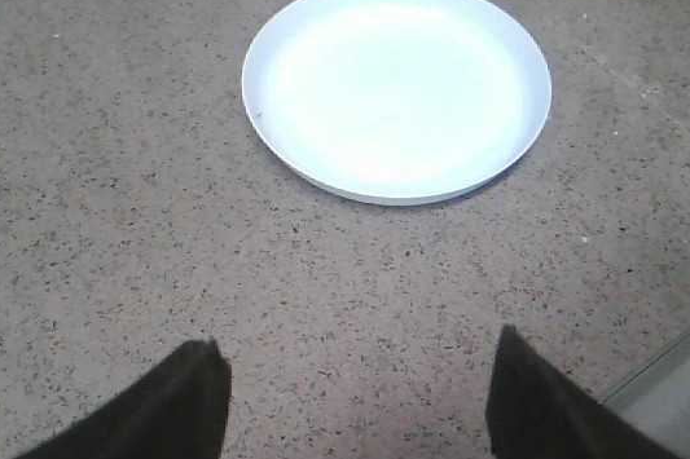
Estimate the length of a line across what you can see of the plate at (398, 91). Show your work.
Actual size: about 18.1 cm
Edge pixels: (242, 91), (550, 91)
Apparent size = 550 - 242 = 308 px
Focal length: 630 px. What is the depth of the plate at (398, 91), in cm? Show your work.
Depth = focal length * actual size / apparent size = 630 * 18.1 / 308 = 37.0 cm
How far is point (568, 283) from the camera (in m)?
0.33
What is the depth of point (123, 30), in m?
0.43
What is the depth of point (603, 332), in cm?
31.3
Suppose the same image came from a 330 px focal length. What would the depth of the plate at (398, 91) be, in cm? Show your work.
Depth = focal length * actual size / apparent size = 330 * 18.1 / 308 = 19.4 cm
